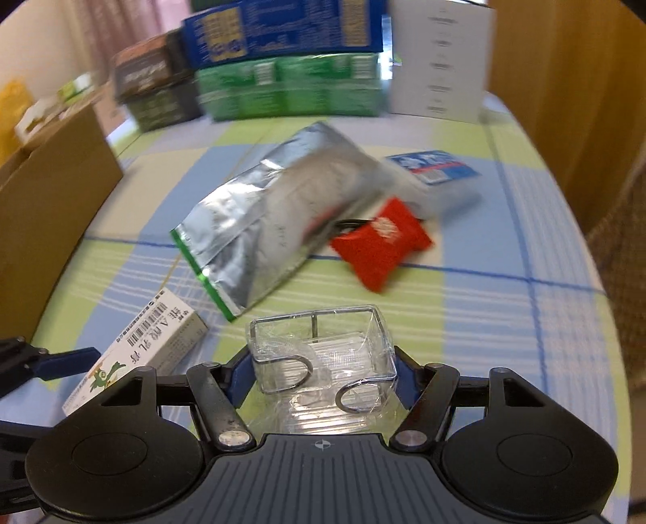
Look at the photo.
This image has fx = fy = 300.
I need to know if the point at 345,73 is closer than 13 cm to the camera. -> Nope.
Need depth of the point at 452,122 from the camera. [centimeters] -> Close to 34.9 cm.
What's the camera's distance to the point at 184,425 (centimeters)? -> Depth: 15.1 cm.
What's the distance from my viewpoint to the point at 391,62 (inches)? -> 12.0 in.
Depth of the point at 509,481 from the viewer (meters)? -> Its depth is about 0.038 m.
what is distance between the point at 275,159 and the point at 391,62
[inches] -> approx 9.6 in
